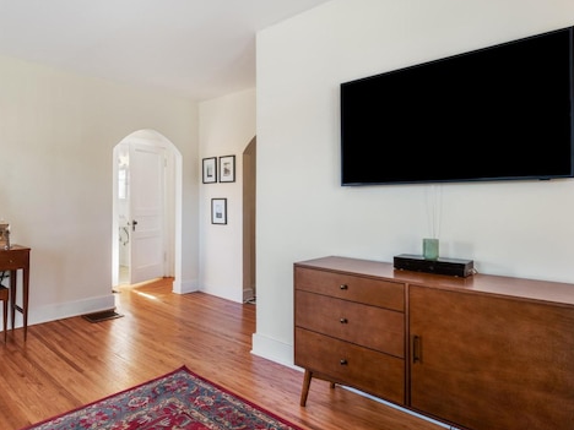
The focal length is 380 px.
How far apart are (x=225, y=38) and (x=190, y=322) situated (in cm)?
273

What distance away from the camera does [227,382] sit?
2.58 metres

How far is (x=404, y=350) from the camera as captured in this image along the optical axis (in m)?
1.92

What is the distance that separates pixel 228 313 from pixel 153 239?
221 centimetres

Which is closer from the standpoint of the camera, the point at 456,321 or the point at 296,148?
the point at 456,321

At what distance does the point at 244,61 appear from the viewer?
3.63 meters

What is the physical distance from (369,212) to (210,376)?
1.59 meters

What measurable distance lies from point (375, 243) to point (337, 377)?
833 millimetres

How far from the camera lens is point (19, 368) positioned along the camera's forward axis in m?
2.65

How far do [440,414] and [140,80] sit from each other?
13.5ft

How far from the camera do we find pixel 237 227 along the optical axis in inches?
187

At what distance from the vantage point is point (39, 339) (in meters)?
3.20

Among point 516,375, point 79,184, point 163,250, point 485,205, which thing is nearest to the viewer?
point 516,375

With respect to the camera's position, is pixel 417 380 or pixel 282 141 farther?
pixel 282 141

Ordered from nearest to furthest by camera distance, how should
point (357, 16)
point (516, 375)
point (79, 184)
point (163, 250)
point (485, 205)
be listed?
1. point (516, 375)
2. point (485, 205)
3. point (357, 16)
4. point (79, 184)
5. point (163, 250)

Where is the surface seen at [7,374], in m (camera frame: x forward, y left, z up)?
(2.55, 1.99, -1.13)

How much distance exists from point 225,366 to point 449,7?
2.75 metres

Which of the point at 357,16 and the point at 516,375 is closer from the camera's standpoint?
the point at 516,375

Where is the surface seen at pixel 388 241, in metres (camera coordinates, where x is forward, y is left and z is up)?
(2.40, -0.61, -0.16)

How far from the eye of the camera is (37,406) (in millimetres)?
2181

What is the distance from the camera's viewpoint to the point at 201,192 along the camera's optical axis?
514cm

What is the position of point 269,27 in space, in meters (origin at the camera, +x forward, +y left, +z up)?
(2.95, 0.15, 1.50)

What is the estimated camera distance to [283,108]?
9.50 ft
